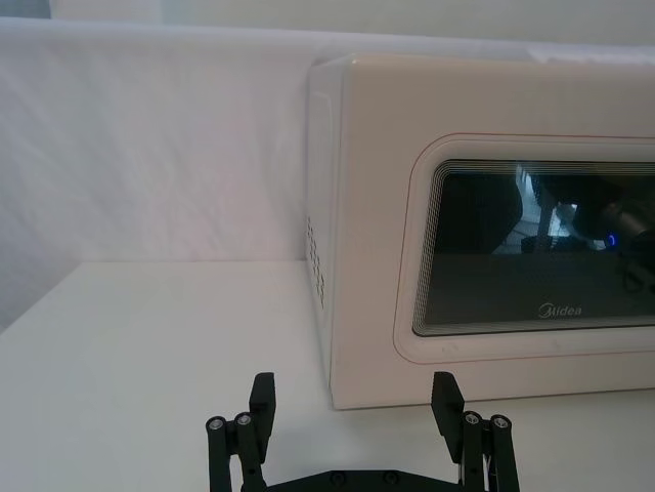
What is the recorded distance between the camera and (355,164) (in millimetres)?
232

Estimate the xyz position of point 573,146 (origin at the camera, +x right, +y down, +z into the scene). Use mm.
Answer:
(147, -61, 244)

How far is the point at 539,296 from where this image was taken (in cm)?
29.4

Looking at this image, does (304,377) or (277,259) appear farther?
(277,259)

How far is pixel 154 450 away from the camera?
0.294 metres

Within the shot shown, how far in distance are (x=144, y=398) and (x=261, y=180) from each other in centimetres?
30.1

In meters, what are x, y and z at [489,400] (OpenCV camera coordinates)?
(0.131, 0.127, 0.333)

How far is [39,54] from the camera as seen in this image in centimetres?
44.6

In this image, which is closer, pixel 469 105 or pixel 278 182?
pixel 469 105

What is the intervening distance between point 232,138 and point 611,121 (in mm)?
402

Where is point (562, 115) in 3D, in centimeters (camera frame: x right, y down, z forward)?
(13.4, -7.6, 23.4)

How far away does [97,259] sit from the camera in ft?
1.808

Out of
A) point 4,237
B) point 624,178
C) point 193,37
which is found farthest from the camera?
point 4,237

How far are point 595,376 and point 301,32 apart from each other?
464 mm

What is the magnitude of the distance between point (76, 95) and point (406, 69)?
1.408ft

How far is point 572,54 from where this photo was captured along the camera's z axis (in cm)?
51.6

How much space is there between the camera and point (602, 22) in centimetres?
61.9

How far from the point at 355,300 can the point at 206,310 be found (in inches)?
9.88

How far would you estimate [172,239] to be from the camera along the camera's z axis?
1.827 feet

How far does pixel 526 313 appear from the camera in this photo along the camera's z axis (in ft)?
0.980

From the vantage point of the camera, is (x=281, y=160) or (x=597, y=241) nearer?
(x=597, y=241)

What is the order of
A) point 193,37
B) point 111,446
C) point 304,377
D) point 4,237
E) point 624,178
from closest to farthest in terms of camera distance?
point 624,178
point 111,446
point 304,377
point 193,37
point 4,237

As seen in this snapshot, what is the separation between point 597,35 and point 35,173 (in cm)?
82.4
